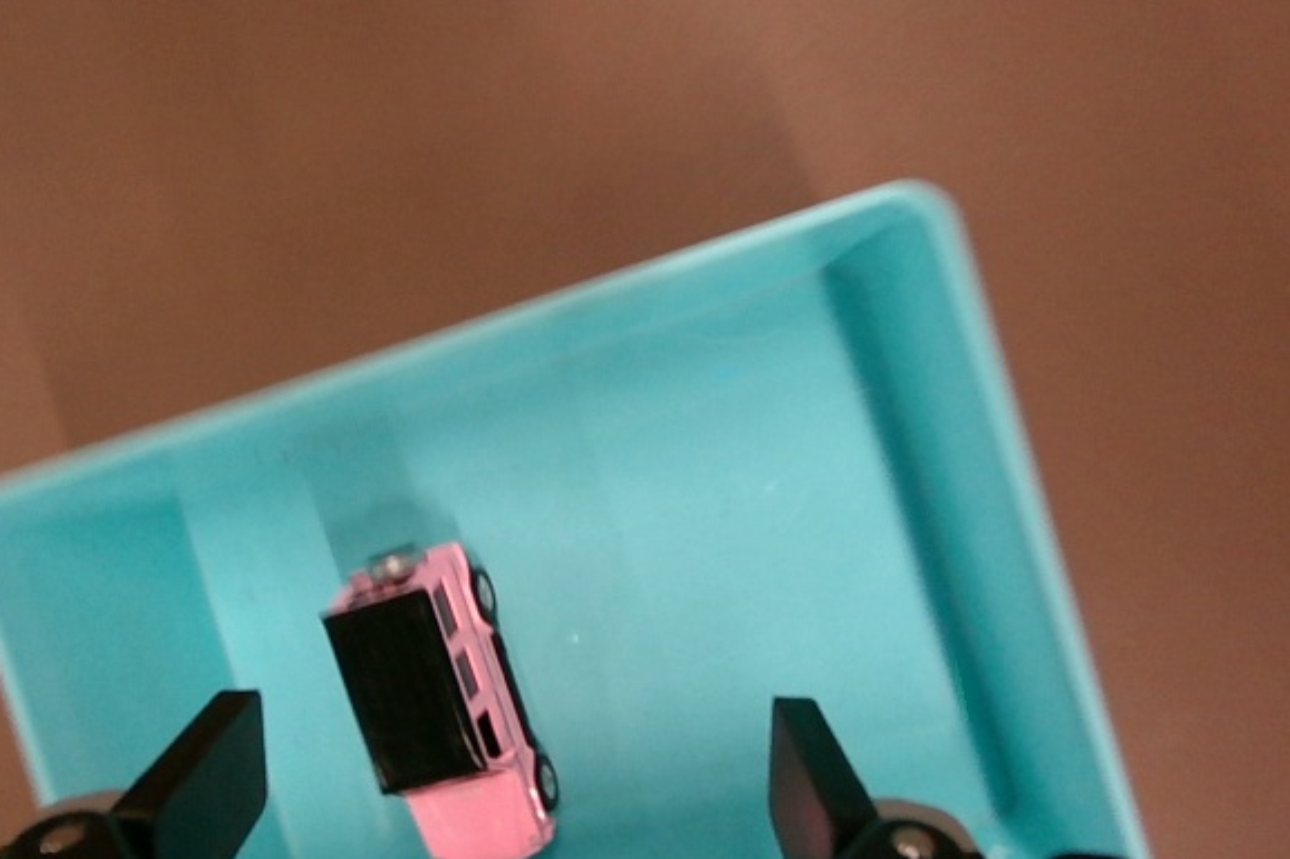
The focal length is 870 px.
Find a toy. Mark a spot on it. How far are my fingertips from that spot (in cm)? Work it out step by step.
Where the fingertips would meet: pixel (524, 715), depth ≈ 16.4 cm
Toy: pixel (414, 636), depth ≈ 29.4 cm
Ahead = object depth - fingertip depth = 29.4 - 16.4 = 13.0 cm
Right of the fingertips ≈ -4.6 cm
Down from the fingertips ≈ 2.1 cm
Total distance = √(ahead² + right² + down²) = √(13.0² + (-4.6)² + 2.1²) = 13.9 cm
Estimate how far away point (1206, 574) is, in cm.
31.6
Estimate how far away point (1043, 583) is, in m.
0.241
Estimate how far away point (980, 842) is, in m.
0.320
